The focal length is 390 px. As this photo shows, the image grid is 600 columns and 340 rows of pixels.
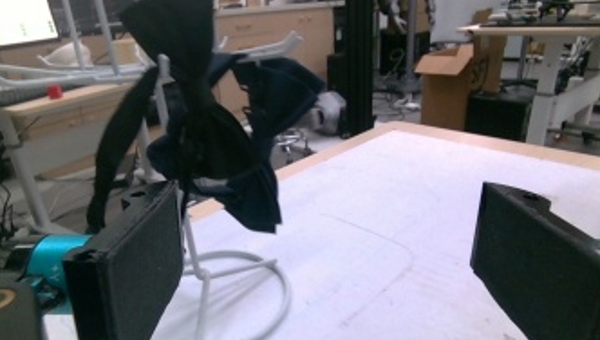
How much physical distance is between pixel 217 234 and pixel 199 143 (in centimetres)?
25.2

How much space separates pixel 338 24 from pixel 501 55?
158.3 centimetres

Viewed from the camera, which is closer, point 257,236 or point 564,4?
point 257,236

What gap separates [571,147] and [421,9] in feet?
6.505

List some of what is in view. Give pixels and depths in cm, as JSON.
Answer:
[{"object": "dark fabric", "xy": [215, 120], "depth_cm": 20.7}]

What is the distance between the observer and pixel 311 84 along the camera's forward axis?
260mm

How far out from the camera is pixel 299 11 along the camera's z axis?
3.288 meters

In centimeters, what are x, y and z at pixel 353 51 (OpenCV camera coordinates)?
(20.2, -45.2, 152.4)

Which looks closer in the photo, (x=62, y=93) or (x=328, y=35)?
(x=62, y=93)

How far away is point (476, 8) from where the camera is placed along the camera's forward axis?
5059mm

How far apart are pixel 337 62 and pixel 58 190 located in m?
2.251

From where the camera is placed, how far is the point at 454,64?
2.246 m

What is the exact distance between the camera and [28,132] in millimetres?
1571

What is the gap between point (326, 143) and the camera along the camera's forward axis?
2.449m

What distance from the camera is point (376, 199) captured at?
0.500 m

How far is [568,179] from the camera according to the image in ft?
1.724

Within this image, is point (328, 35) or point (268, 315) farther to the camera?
point (328, 35)

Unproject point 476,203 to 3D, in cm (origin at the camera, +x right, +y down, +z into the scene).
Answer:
(21.2, 4.1, 47.7)
